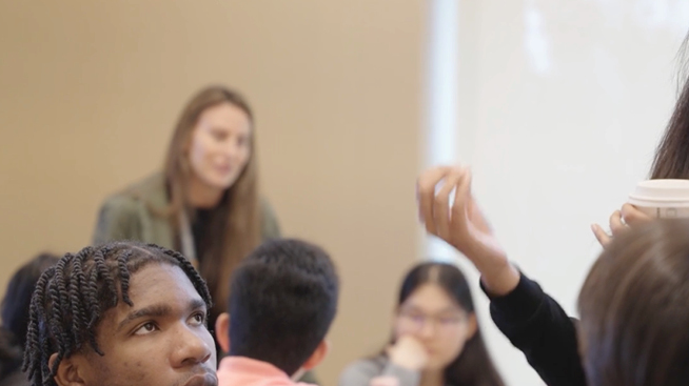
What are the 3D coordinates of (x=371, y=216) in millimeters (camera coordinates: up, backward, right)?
(-102, -4813, 120)

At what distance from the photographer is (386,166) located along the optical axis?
4805 millimetres

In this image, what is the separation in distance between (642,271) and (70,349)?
42.0 inches

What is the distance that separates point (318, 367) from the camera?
4.84 metres

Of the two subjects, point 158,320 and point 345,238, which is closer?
point 158,320

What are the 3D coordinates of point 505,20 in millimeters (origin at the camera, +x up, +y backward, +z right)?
(730, -4529, 678)

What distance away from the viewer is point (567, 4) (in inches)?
175

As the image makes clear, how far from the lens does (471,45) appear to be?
4.63m

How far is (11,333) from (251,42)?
7.79 feet

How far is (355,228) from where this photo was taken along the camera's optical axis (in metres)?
4.82

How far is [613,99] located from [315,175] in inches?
53.1

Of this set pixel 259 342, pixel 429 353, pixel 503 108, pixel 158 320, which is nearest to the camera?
pixel 158 320

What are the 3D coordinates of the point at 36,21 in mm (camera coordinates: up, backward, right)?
(771, -4974, -1376)

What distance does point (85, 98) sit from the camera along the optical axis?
4970 mm

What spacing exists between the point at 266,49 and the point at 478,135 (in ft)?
3.41

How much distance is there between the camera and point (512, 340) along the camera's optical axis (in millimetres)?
1412

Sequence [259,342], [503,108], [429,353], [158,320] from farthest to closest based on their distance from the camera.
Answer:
[503,108]
[429,353]
[259,342]
[158,320]

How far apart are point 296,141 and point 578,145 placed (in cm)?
125

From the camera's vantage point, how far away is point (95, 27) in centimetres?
495

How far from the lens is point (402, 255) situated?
480 centimetres

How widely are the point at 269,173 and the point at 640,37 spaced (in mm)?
1721

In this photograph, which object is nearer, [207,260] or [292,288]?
[292,288]

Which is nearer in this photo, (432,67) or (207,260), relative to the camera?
(207,260)
